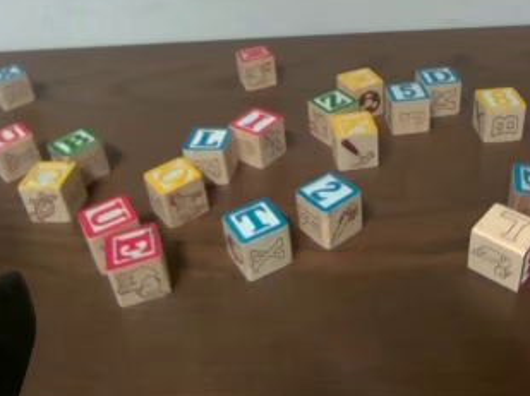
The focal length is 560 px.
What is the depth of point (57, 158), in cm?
40.3
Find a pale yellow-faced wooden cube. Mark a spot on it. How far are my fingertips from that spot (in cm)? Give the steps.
Where the fingertips would meet: at (307, 323), depth ≈ 9.5 cm
Pale yellow-faced wooden cube: at (52, 187), depth ≈ 36.4 cm
Ahead = object depth - fingertip depth = 36.4 - 9.5 = 26.9 cm
Right of the fingertips ≈ -16.8 cm
Down from the fingertips ≈ 1.0 cm
Total distance = sqrt(ahead^2 + right^2 + down^2) = sqrt(26.9^2 + (-16.8)^2 + 1.0^2) = 31.7 cm
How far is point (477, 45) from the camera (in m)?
0.576
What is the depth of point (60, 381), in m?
0.277
